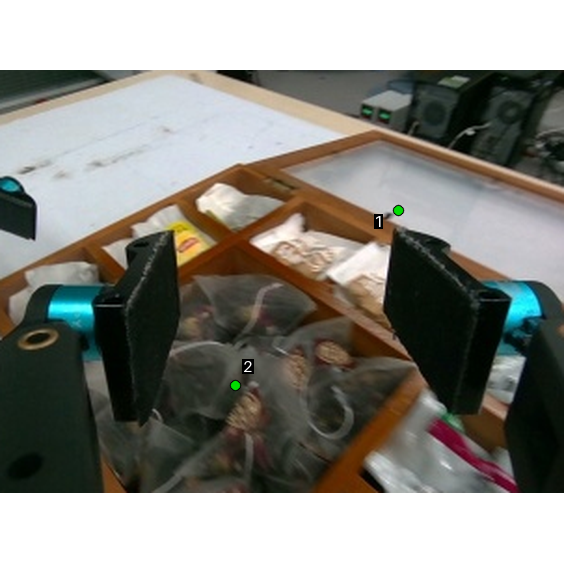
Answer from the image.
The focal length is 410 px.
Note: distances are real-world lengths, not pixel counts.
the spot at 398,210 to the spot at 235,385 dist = 232 mm
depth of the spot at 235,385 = 167 mm
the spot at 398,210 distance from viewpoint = 341 mm
